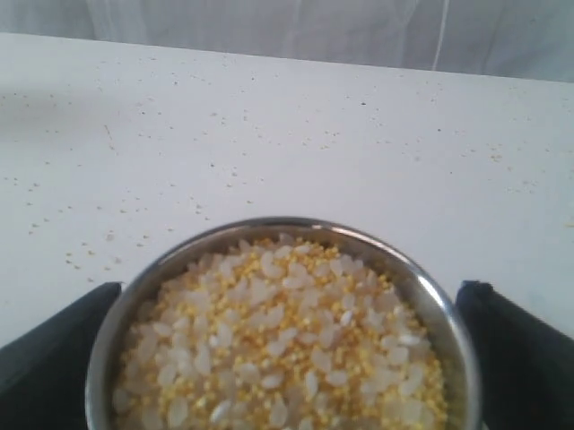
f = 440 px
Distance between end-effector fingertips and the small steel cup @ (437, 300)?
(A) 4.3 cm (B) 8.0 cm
(A) 4.3 cm
